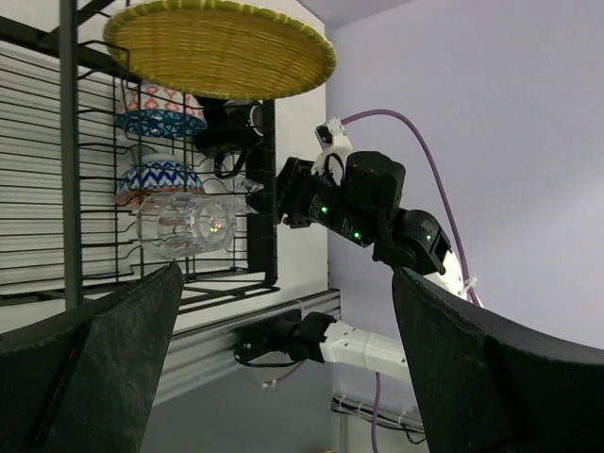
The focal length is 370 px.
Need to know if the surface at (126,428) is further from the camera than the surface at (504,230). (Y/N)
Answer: N.
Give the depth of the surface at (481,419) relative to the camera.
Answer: 7.6 cm.
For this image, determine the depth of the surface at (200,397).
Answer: 62.8 cm.
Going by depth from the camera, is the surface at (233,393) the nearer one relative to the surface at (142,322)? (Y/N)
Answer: N.
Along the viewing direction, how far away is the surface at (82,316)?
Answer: 9.1 cm.
